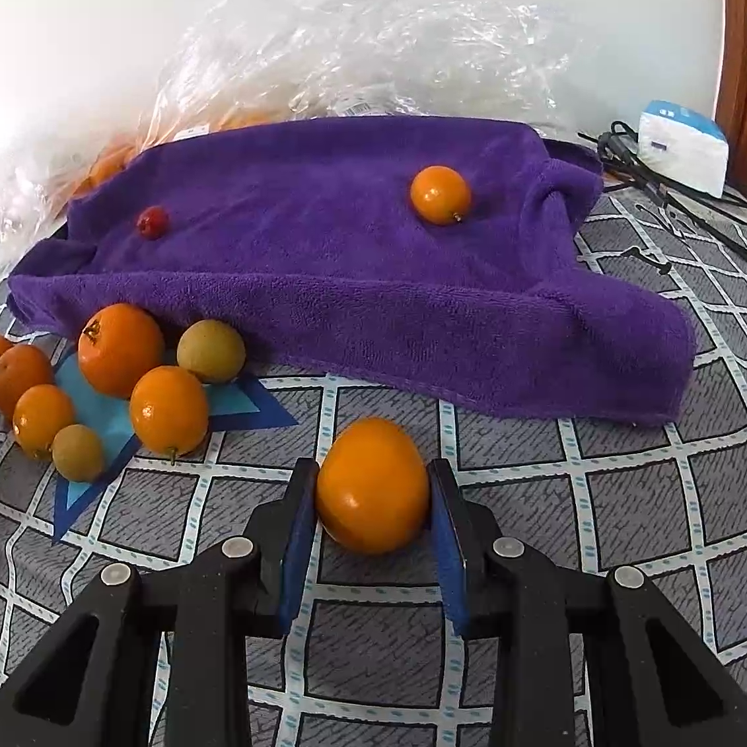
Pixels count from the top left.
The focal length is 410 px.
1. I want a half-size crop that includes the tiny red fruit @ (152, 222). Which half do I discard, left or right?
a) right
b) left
a) right
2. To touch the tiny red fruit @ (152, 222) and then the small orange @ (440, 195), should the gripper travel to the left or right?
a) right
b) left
a) right
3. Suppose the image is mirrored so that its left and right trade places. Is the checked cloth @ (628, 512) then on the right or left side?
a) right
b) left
b) left
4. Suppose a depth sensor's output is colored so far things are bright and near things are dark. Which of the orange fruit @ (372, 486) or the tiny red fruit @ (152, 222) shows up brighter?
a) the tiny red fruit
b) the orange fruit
a) the tiny red fruit
